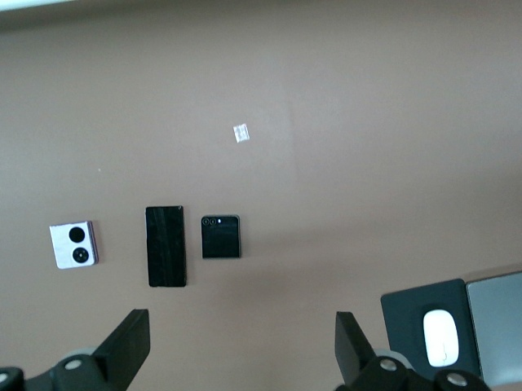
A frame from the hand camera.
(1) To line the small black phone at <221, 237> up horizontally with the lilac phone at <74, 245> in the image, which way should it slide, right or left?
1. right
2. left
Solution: 2
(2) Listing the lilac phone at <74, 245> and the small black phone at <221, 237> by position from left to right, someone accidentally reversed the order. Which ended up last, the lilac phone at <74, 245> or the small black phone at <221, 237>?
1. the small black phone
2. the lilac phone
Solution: 2
